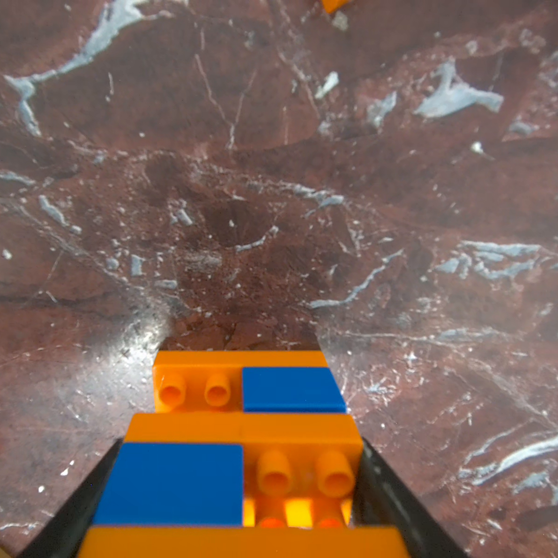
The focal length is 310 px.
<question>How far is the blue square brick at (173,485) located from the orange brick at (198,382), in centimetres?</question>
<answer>It's about 4.1 centimetres.</answer>
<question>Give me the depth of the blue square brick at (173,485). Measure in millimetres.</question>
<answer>Approximately 73 millimetres.</answer>
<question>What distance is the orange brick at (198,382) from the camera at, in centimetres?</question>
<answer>11.3 centimetres, roughly.</answer>
